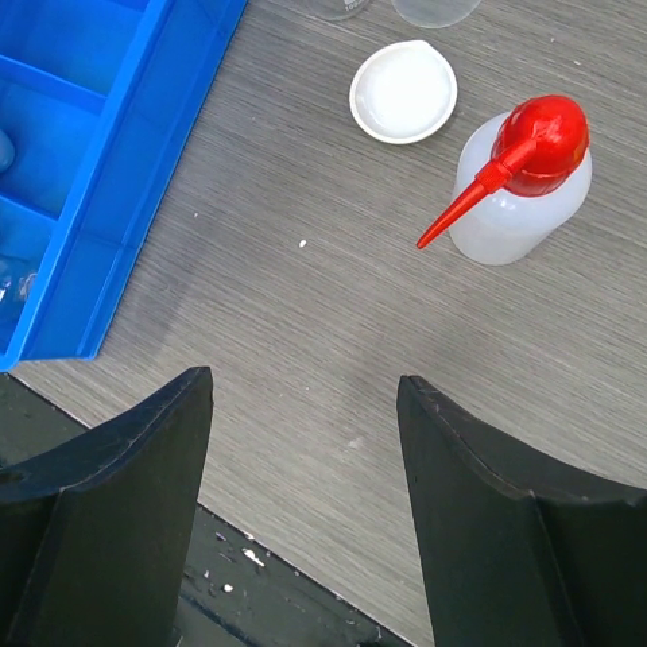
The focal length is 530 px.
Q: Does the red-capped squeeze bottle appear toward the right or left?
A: right
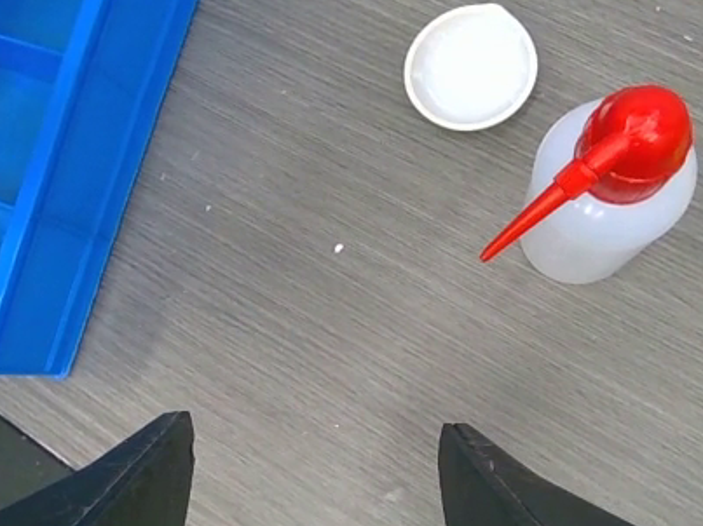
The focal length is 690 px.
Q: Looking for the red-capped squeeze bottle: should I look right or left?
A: right
